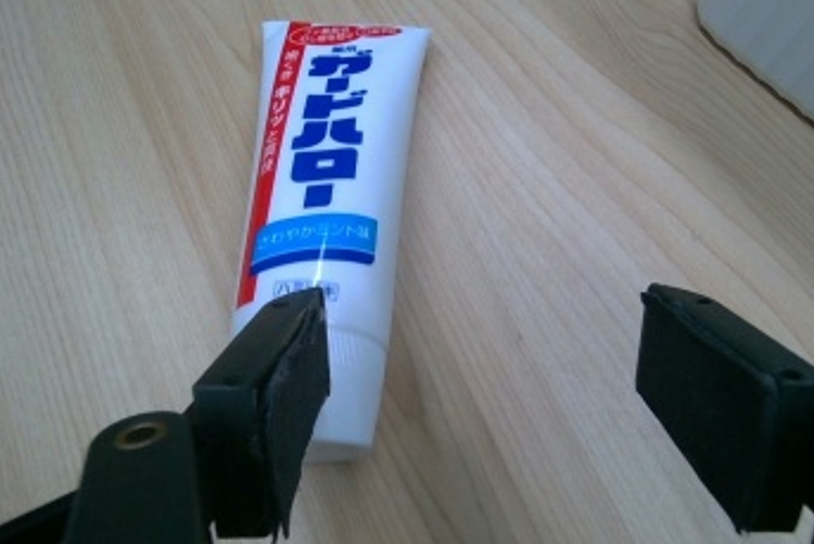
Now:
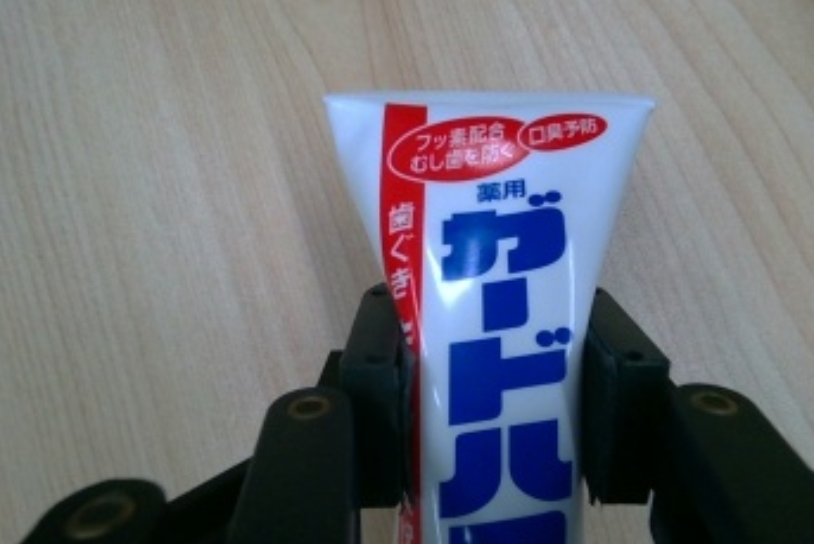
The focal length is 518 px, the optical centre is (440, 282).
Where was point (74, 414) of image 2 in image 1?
[30, 233]
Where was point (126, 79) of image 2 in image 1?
[75, 34]
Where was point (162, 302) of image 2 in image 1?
[99, 158]
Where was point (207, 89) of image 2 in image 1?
[133, 35]
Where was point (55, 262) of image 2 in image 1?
[19, 141]
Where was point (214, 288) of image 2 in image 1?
[138, 146]
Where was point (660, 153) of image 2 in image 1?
[441, 45]
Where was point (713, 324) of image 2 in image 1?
[489, 134]
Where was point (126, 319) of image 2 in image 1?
[72, 170]
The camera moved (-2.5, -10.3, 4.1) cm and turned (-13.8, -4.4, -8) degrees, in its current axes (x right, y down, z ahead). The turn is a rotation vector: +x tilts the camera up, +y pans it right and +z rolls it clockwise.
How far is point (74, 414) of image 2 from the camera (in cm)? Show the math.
Same point in image 1: (30, 233)
Lens distortion: small
Corrected for the turn = (30, 233) rotated by (13.8, 4.4, 8) degrees = (87, 53)
Parallax in y = 53 − 414 = -361 px
Pixels from centre = 53 − 282 = -229 px
Depth = (focal length × move down − pixels from centre × move ahead) / parallax = (518 × (-10.3) − (-229) × 4.1) / (-361) = (-5335.4 − (-938.9)) / (-361) = -4396.5 / (-361) = 12.2 cm
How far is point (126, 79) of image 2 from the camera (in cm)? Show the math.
Same point in image 1: (75, 34)
Lens distortion: small
Corrected for the turn = (75, 34) rotated by (13.8, 4.4, 8) degrees = (126, -179)
Parallax in y = -179 − 79 = -258 px
Pixels from centre = -179 − 282 = -461 px
Depth = (focal length × move down − pixels from centre × move ahead) / parallax = (518 × (-10.3) − (-461) × 4.1) / (-258) = (-5335.4 − (-1890.1)) / (-258) = -3445.3 / (-258) = 13.4 cm
